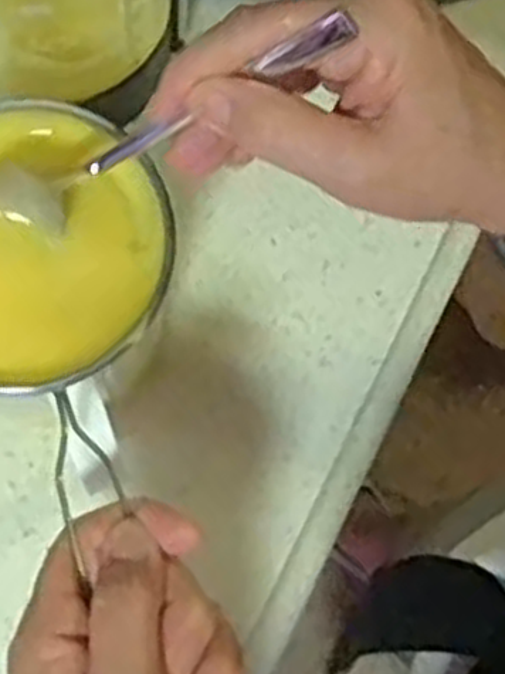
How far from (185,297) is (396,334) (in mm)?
110

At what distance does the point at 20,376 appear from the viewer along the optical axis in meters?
0.398

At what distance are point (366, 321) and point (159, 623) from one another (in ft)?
0.764

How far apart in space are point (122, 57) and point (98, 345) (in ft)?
0.491

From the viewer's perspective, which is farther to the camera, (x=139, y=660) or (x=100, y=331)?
(x=100, y=331)

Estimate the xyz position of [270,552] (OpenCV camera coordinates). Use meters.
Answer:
(0.007, 0.099, 0.500)

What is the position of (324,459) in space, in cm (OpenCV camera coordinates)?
(3.4, 5.7, 51.0)

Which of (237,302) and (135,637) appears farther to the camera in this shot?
(237,302)

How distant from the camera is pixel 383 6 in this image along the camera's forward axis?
30.4cm

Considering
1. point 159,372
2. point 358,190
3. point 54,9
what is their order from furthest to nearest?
point 159,372 > point 54,9 > point 358,190

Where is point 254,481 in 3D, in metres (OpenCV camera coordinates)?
(0.000, 0.068, 0.508)

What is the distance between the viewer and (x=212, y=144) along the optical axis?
340mm

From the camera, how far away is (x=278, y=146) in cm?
32.5

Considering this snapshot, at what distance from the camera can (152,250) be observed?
0.416m

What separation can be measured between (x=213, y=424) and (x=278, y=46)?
0.242 m

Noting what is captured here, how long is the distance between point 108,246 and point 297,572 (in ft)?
0.614

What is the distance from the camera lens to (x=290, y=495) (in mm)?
507

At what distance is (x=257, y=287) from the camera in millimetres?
539

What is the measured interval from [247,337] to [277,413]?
0.137ft

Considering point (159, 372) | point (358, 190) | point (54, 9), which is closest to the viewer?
point (358, 190)

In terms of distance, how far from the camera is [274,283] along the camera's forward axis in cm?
54.2

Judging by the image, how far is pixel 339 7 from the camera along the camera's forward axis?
0.999 ft
